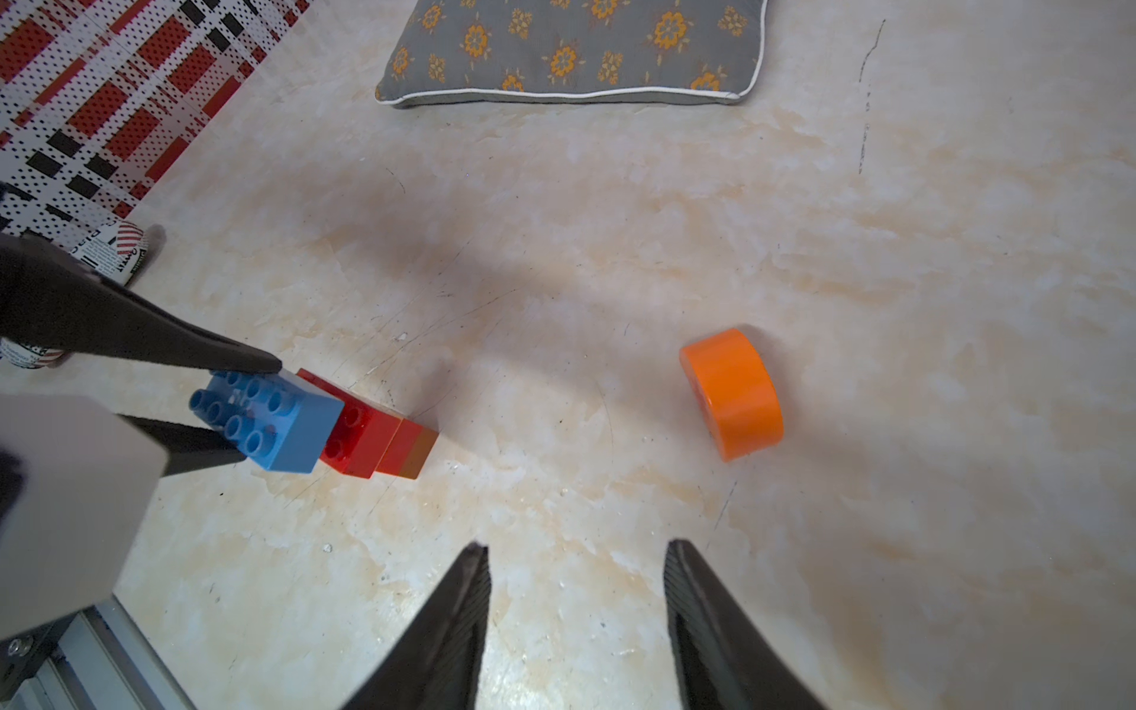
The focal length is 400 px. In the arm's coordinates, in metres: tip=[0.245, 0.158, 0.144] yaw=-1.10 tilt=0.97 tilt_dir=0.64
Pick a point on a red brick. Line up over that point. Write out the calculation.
Red brick: at (357, 439)
Going straight down, the gripper lands at: (636, 575)
Gap right in the picture ≈ -0.125 m
Gap up in the picture ≈ 0.055 m
Picture right, in the arm's axes = (cos(yaw), sin(yaw)) = (cos(-1.10), sin(-1.10)) = (0.454, -0.891)
Picture up, in the arm's axes = (-sin(yaw), cos(yaw)) = (0.891, 0.454)
Move = gap right · picture right + gap up · picture up = -0.125 · (0.454, -0.891) + 0.055 · (0.891, 0.454) = (-0.008, 0.136) m
Goal = tip + move = (0.245, 0.158) + (-0.008, 0.136) = (0.237, 0.294) m
Length of the move = √((-0.008)² + 0.136²) = 0.136 m
Lined up before the move (within 0.02 m)? 0.136 ≥ 0.02, so no
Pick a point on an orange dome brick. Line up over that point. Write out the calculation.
Orange dome brick: at (734, 394)
Going straight down, the gripper lands at: (636, 575)
Gap right in the picture ≈ 0.059 m
Gap up in the picture ≈ 0.076 m
Picture right, in the arm's axes = (cos(yaw), sin(yaw)) = (cos(-1.10), sin(-1.10)) = (0.454, -0.891)
Picture up, in the arm's axes = (-sin(yaw), cos(yaw)) = (0.891, 0.454)
Move = gap right · picture right + gap up · picture up = 0.059 · (0.454, -0.891) + 0.076 · (0.891, 0.454) = (0.095, -0.018) m
Goal = tip + move = (0.245, 0.158) + (0.095, -0.018) = (0.340, 0.140) m
Length of the move = √(0.095² + (-0.018)²) = 0.097 m
Lined up before the move (within 0.02 m)? 0.097 ≥ 0.02, so no
